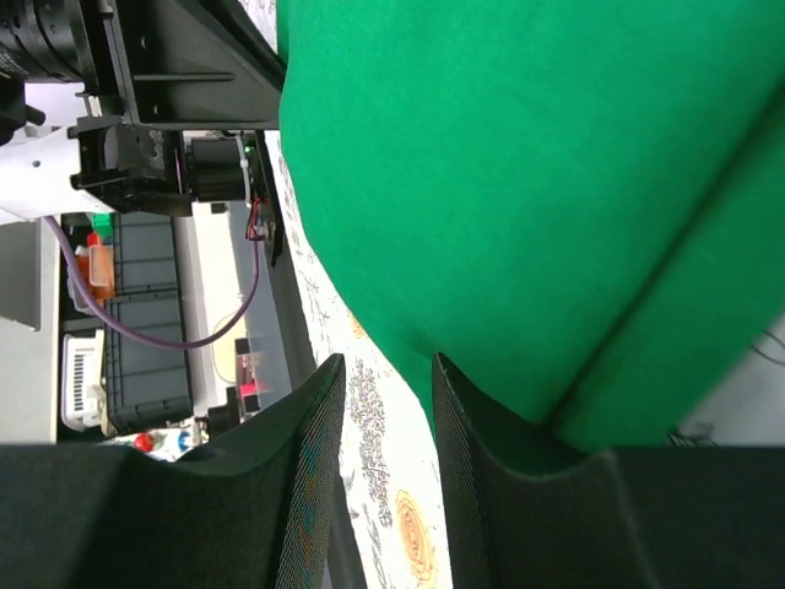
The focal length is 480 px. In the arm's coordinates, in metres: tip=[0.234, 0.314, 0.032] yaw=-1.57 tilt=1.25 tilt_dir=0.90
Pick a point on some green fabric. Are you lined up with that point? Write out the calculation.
Green fabric: at (541, 184)
Where the gripper would land if it went straight down: (418, 357)
Offset right in the picture ≈ 0.054 m
Offset up in the picture ≈ 0.054 m
Picture right, in the arm's axes = (cos(yaw), sin(yaw)) = (cos(-1.57), sin(-1.57)) = (0.001, -1.000)
Picture up, in the arm's axes = (-sin(yaw), cos(yaw)) = (1.000, 0.001)
Move = offset right × picture right + offset up × picture up = 0.054 × (0.001, -1.000) + 0.054 × (1.000, 0.001) = (0.054, -0.054) m
Target = tip + move = (0.234, 0.314) + (0.054, -0.054) = (0.288, 0.260) m
Distance to move = √(0.054² + (-0.054)²) = 0.076 m
Lined up (within 0.02 m)? 0.076 ≥ 0.02, so no
